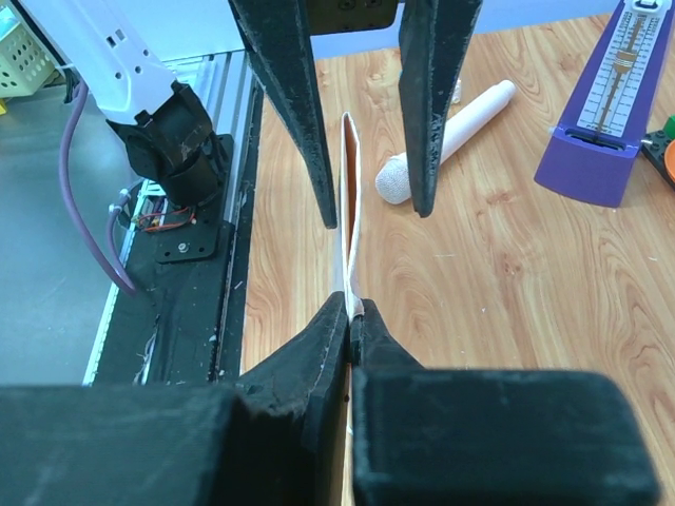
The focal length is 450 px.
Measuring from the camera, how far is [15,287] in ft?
1.79

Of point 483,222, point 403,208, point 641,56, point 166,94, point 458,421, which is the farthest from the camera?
point 403,208

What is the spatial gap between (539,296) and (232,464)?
430 mm

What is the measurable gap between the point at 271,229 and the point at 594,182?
1.156 ft

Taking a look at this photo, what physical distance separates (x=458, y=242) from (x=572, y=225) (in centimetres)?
12.0

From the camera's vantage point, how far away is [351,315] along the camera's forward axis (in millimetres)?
122

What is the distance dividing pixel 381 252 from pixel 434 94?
34.3 centimetres

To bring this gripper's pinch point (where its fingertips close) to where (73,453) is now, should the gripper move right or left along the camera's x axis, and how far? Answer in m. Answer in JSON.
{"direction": "left", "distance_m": 0.024}

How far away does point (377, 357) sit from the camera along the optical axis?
9.1 cm

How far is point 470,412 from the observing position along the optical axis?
3.2 cm

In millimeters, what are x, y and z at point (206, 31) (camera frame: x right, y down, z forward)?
(-205, -350, 724)

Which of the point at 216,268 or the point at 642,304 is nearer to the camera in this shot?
the point at 642,304

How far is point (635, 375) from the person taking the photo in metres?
0.36

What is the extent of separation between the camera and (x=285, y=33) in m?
0.13

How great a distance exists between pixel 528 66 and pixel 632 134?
243mm

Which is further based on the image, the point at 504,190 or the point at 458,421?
the point at 504,190

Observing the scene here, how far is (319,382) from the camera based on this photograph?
8.0 cm

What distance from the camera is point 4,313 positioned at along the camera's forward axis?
1.725 ft

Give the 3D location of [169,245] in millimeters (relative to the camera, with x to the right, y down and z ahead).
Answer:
(-191, -9, 532)

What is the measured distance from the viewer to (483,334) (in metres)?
0.41

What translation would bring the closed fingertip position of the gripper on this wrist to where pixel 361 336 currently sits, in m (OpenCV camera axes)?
(0.000, 0.002, -0.045)

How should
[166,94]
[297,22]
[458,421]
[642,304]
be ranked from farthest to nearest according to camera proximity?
[166,94] → [642,304] → [297,22] → [458,421]

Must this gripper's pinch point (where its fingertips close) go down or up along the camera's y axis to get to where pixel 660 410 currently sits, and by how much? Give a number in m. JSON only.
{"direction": "down", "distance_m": 0.111}

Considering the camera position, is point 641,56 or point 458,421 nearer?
point 458,421

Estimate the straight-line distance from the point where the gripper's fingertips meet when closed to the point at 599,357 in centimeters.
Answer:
32.7

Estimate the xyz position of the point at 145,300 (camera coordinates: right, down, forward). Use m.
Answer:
(-0.204, 0.051, 0.497)

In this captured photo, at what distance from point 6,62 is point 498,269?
747 mm
